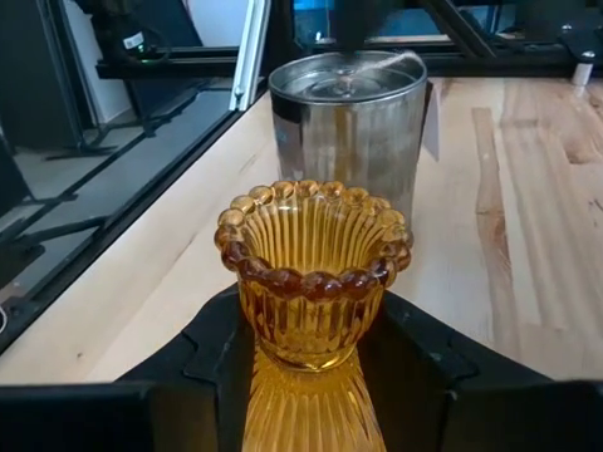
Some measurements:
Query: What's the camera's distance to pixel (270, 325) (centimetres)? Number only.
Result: 8.2
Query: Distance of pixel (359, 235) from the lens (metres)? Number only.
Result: 0.098
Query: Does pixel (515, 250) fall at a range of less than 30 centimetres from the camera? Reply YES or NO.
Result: YES
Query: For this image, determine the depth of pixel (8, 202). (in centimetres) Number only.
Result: 170.2
